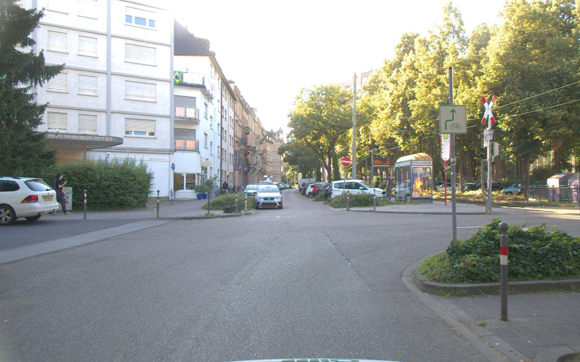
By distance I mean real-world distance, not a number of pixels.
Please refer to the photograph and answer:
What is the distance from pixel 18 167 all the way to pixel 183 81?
26535 mm

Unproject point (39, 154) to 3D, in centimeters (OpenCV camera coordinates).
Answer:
(-1141, -103, 2183)

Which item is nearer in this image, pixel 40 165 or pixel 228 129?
pixel 40 165

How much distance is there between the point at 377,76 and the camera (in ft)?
255

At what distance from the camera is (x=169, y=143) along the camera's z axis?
41753mm

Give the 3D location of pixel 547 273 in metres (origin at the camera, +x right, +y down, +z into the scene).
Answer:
(3.55, 1.28, 6.84)

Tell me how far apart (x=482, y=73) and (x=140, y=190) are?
26702 mm

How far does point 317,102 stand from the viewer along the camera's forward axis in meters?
50.9

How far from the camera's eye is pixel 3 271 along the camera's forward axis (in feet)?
28.5

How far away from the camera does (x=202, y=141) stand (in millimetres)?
49021

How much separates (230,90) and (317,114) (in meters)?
20.2

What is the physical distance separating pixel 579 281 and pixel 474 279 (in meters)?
1.36

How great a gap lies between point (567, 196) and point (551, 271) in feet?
87.1

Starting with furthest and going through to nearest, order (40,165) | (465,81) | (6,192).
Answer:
(465,81) → (40,165) → (6,192)

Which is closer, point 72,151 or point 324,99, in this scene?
point 72,151

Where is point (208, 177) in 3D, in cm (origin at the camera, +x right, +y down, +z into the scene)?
(-928, -2, 5271)

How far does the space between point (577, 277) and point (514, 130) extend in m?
33.8

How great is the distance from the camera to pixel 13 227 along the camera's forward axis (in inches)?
601

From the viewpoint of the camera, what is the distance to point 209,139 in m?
53.1

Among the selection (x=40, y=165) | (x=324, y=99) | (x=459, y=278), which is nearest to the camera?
(x=459, y=278)

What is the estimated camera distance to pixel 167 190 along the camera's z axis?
4165cm

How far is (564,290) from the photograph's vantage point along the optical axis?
6.49 meters

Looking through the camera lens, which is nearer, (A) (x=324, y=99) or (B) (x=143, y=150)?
(B) (x=143, y=150)
